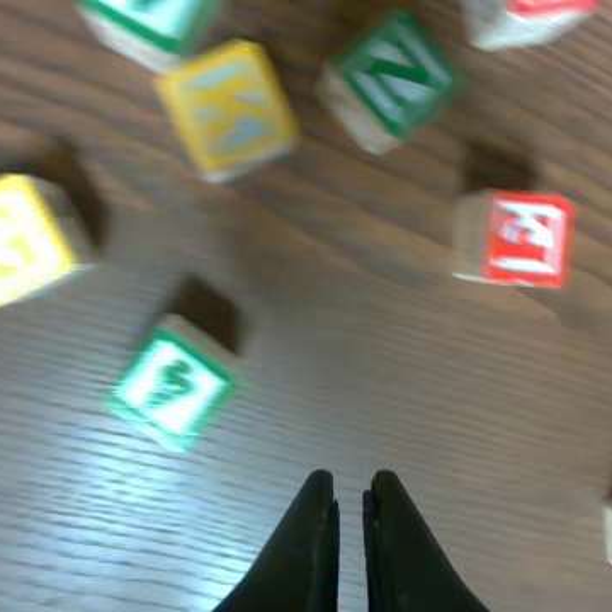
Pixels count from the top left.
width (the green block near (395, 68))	2.9 cm
